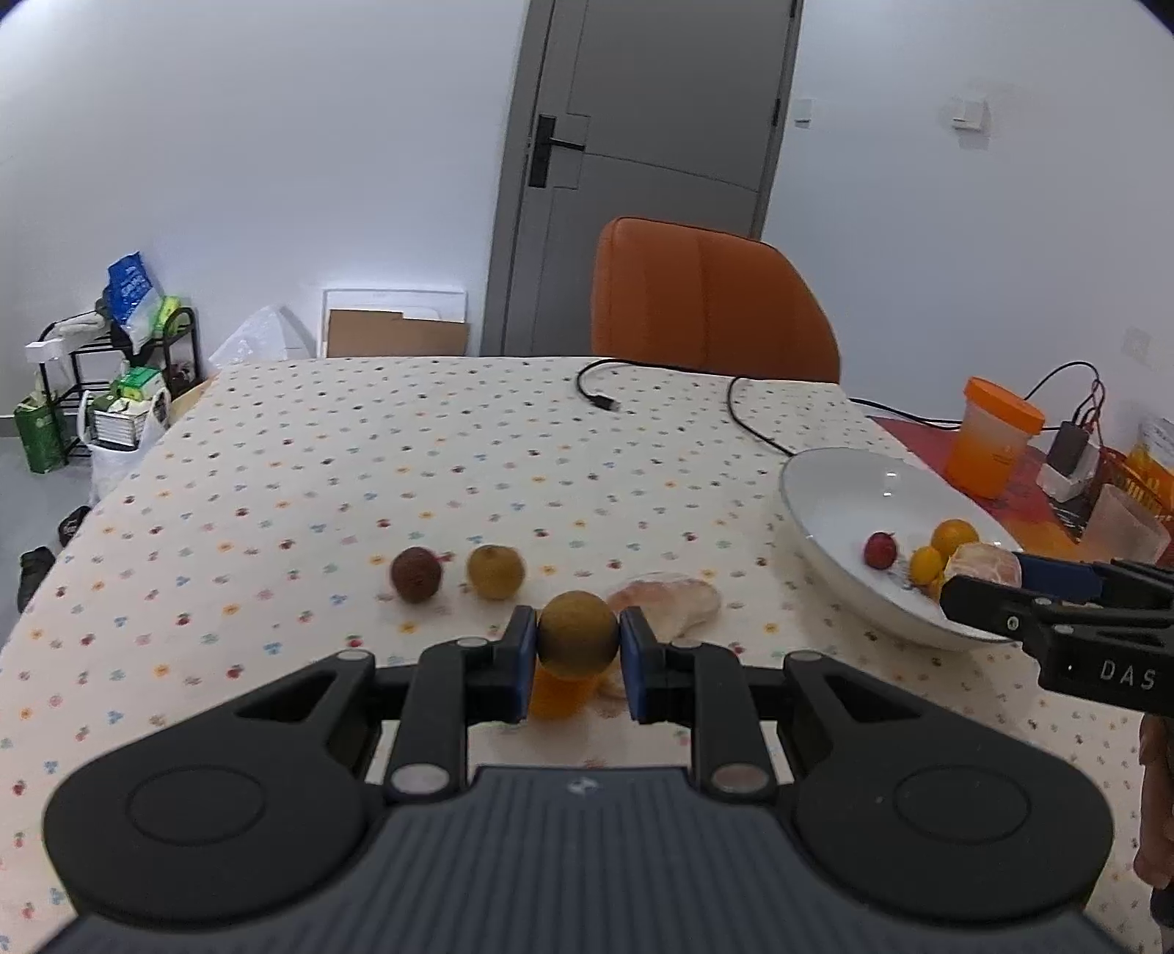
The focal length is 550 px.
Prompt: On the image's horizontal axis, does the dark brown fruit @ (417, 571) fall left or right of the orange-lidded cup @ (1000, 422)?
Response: Left.

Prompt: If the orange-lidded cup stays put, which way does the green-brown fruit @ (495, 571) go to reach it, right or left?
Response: Right.

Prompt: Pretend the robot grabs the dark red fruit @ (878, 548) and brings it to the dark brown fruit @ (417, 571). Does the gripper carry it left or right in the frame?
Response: Left.

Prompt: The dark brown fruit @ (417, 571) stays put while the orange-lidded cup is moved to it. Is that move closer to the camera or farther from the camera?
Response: Closer.

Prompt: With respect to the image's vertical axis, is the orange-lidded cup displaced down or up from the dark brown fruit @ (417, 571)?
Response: Up.

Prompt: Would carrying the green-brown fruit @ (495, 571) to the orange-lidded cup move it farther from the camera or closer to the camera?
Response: Farther.

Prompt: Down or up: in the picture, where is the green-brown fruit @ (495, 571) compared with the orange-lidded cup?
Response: Down.

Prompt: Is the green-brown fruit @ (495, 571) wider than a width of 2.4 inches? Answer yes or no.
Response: No.

